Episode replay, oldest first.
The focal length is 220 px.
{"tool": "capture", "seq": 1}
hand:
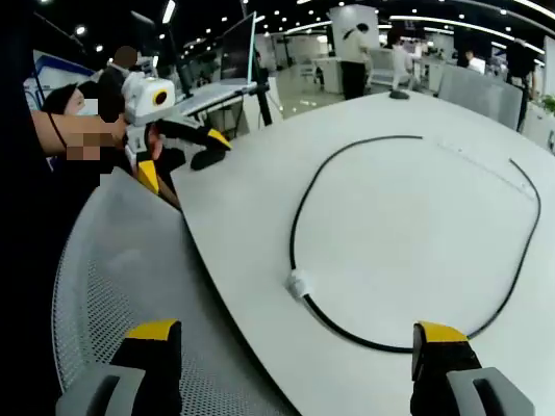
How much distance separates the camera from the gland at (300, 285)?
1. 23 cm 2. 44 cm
1
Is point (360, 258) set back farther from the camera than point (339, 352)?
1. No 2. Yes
2
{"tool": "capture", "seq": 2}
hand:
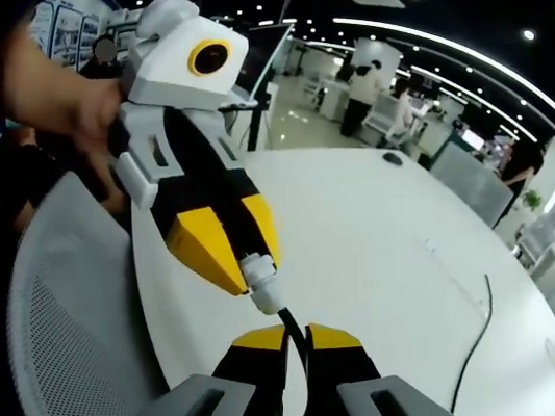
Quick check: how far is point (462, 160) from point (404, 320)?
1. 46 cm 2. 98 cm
2
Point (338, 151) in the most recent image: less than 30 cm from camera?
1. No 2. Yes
1
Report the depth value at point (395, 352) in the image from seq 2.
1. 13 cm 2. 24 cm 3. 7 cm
2
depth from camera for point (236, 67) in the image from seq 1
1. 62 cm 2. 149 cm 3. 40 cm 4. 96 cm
1
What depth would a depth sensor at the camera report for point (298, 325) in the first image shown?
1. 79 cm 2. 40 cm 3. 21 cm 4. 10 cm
3
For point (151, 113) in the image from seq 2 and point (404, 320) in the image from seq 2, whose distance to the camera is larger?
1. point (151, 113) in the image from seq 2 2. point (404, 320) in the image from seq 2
2
